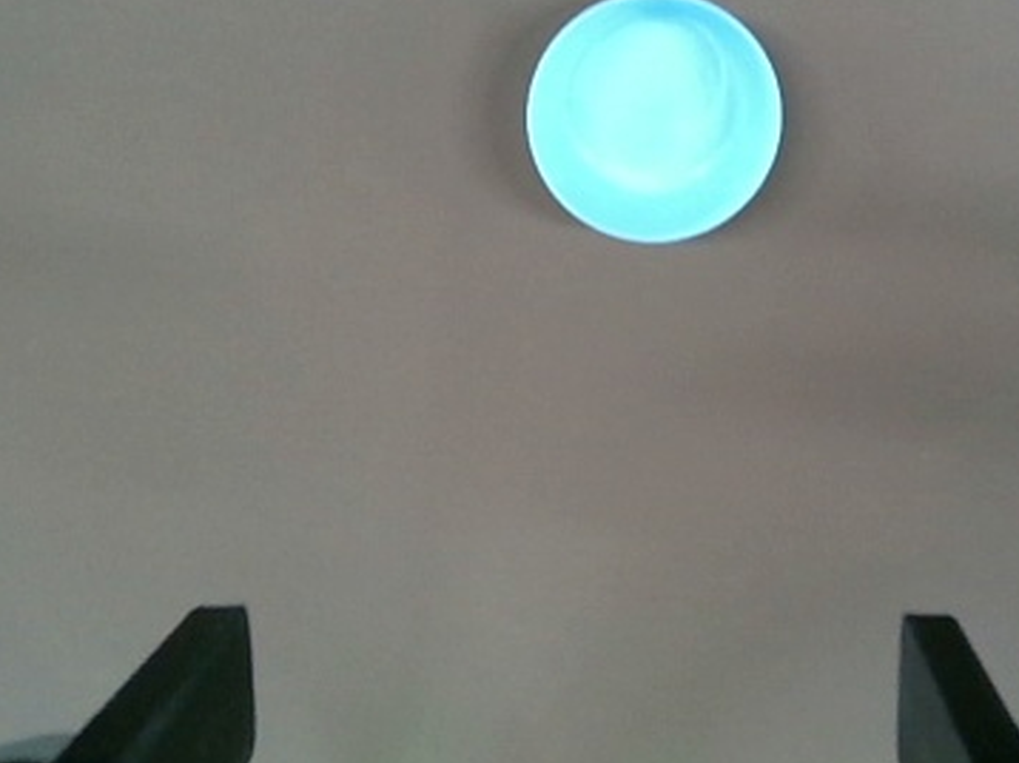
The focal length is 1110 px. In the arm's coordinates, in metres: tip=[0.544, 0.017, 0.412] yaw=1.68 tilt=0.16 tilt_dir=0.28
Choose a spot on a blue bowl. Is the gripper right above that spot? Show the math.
Blue bowl: at (653, 112)
Spot straight below the gripper: (605, 135)
Gap right in the image ≈ 0.024 m
Gap up in the image ≈ 0.011 m
Image right, in the arm's axes = (cos(yaw), sin(yaw)) = (cos(1.68), sin(1.68)) = (-0.109, 0.994)
Image up, in the arm's axes = (-sin(yaw), cos(yaw)) = (-0.994, -0.109)
Move = gap right × image right + gap up × image up = 0.024 × (-0.109, 0.994) + 0.011 × (-0.994, -0.109) = (-0.014, 0.023) m
Target = tip + move = (0.544, 0.017) + (-0.014, 0.023) = (0.530, 0.040) m
Length of the move = √((-0.014)² + 0.023²) = 0.027 m
Lined up (within 0.02 m)? 0.027 ≥ 0.02, so no
